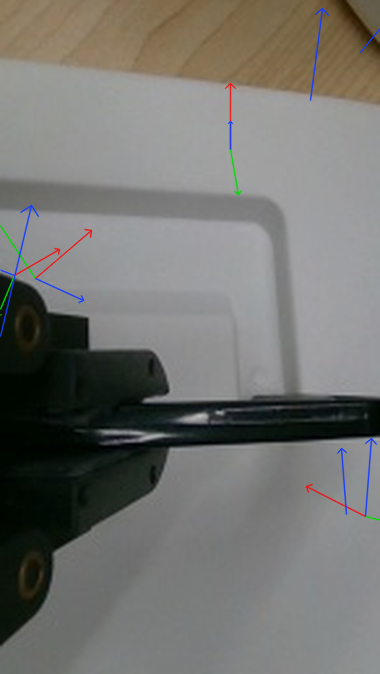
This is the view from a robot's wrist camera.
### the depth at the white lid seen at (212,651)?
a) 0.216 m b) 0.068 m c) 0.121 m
c) 0.121 m

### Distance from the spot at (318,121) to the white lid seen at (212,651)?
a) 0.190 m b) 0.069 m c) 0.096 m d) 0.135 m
d) 0.135 m

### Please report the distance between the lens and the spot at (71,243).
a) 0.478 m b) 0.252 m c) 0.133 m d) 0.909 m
c) 0.133 m

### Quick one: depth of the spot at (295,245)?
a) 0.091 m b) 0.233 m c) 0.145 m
c) 0.145 m

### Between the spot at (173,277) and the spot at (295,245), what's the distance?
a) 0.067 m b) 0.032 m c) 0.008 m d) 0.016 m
b) 0.032 m

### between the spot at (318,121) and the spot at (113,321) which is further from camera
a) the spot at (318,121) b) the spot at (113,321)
a) the spot at (318,121)

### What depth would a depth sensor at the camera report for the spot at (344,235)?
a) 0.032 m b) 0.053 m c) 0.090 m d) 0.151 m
d) 0.151 m

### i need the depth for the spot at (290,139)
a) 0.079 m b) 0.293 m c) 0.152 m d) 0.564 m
c) 0.152 m

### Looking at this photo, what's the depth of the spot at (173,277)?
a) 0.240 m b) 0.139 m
b) 0.139 m

